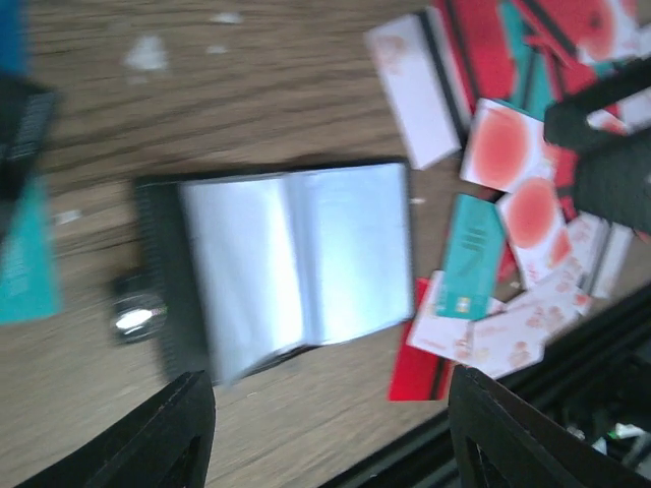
Looking through the camera, the surface at (225, 283) is about 192 mm away.
The distance between the lens and the surface at (317, 450) is 245 mm.
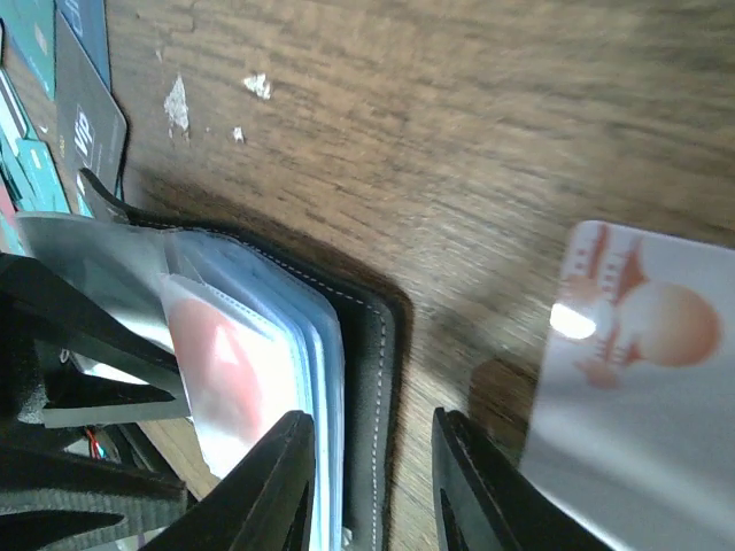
Looking through the camera, the surface at (389, 114) is about 83 mm away.
The distance between the lens and the surface at (710, 409) is 62 mm.
